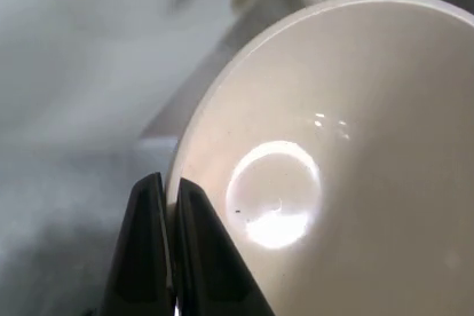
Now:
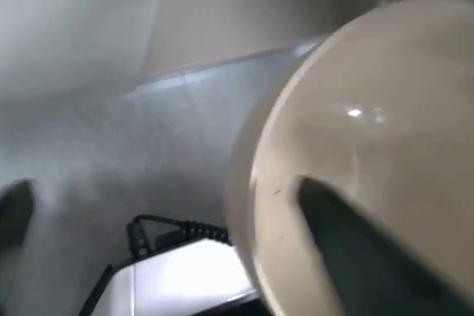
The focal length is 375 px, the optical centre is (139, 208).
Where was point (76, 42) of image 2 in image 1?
[98, 110]
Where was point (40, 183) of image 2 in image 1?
[20, 219]
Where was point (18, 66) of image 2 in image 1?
[40, 120]
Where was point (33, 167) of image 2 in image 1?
[15, 203]
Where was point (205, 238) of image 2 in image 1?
hidden
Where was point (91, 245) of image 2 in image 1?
[61, 285]
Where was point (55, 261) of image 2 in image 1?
[24, 297]
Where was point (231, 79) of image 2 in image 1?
hidden
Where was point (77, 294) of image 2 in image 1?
out of view
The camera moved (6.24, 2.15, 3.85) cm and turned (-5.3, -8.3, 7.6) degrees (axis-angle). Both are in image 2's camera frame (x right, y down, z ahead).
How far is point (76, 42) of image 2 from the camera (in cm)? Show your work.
Same point in image 1: (98, 110)
Lens distortion: small
With the camera's turn undone = (98, 110) rotated by (5.3, 8.3, -7.6) degrees = (137, 76)
Disparity in x = 137 - 76 = 61 px
Pixels from centre = 137 - 139 = -2 px
Depth = (focal length * move right - pixels from centre * move ahead) / disparity = (375 * 6.24 - (-2) * 3.85) / 61 = (2340 - (-7.7)) / 61 = 2347.7 / 61 = 38.5 cm
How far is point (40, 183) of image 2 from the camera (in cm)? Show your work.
Same point in image 1: (20, 219)
Lens distortion: small
With the camera's turn undone = (20, 219) rotated by (5.3, 8.3, -7.6) degrees = (78, 196)
Disparity in x = 78 - 40 = 38 px
Pixels from centre = 78 - 139 = -61 px
Depth = (focal length * move right - pixels from centre * move ahead) / disparity = (375 * 6.24 - (-61) * 3.85) / 38 = (2340 - (-234.85)) / 38 = 2574.85 / 38 = 67.8 cm
